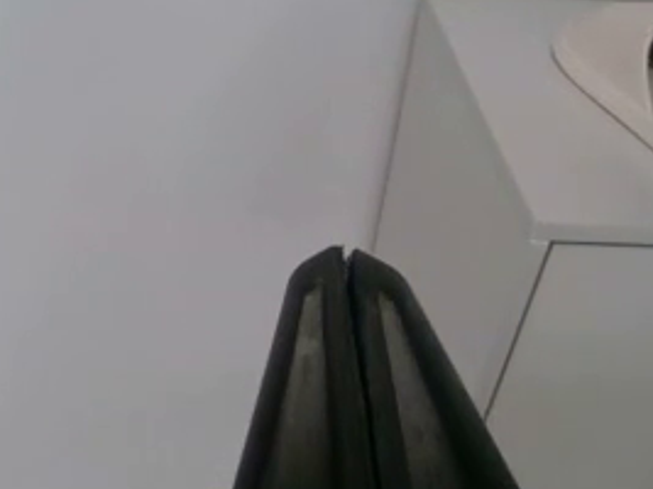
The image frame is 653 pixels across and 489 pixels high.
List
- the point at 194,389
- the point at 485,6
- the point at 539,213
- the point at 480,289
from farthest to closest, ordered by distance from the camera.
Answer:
the point at 194,389 > the point at 485,6 > the point at 480,289 > the point at 539,213

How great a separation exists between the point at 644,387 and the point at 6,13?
1.706 ft

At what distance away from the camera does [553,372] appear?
438mm

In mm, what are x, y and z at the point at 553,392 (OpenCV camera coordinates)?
(126, 83, 448)

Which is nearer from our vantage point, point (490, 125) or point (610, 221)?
point (610, 221)

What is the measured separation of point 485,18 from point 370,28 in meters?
0.100

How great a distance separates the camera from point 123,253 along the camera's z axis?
0.754 m

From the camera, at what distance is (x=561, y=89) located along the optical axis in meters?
0.507

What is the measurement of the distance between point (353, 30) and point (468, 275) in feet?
0.849

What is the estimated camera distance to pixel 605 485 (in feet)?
1.703

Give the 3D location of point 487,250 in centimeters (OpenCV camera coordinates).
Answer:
(8.8, 0.4, 44.9)

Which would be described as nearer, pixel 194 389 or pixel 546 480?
pixel 546 480

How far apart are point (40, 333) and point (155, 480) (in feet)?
0.910

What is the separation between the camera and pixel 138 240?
74.6cm

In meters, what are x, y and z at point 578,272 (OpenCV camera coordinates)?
(0.121, 0.014, 0.395)

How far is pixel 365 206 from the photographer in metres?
0.750

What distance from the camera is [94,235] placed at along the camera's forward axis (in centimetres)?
74.0

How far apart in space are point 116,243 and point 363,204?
234 millimetres

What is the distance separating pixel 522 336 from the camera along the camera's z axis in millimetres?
418

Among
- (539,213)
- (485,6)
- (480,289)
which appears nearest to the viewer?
(539,213)

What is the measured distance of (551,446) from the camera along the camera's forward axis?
48.2 centimetres

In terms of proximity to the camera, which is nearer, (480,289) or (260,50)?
(480,289)

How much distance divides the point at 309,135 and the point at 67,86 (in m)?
0.205
